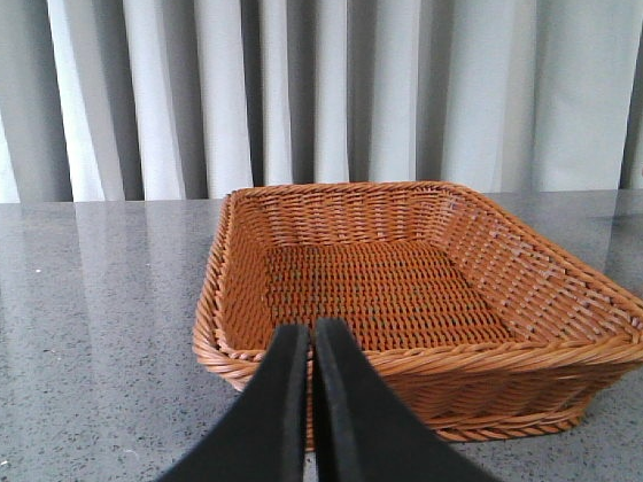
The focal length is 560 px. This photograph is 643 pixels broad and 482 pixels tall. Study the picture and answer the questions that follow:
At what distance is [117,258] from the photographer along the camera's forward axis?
1.803 ft

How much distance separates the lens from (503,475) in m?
0.28

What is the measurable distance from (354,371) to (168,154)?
0.68 metres

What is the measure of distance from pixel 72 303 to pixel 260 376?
16.33 inches

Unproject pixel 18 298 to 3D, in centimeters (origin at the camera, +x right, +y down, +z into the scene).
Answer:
(-25.0, 4.8, 47.0)

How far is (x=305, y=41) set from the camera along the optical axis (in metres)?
0.71

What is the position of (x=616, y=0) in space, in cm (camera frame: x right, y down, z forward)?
(35.9, -29.3, 68.1)

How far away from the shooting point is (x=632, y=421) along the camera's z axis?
322 mm

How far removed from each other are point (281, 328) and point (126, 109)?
0.70 meters

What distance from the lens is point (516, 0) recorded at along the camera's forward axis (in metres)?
0.66

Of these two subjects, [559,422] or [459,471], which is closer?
[459,471]

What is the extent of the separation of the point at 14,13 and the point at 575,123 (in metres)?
0.72

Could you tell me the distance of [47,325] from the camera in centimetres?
42.7

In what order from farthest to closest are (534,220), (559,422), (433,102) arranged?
(433,102)
(534,220)
(559,422)

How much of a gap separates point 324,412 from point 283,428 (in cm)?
1.6

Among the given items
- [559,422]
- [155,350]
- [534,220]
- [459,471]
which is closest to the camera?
[459,471]

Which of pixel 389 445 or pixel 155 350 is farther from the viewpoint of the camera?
pixel 155 350

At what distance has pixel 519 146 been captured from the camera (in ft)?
2.48

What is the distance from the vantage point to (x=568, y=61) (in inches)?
27.95

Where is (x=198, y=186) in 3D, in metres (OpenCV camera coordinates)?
(-0.169, -0.075, 0.770)

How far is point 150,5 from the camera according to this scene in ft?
2.17

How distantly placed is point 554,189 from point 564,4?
240mm
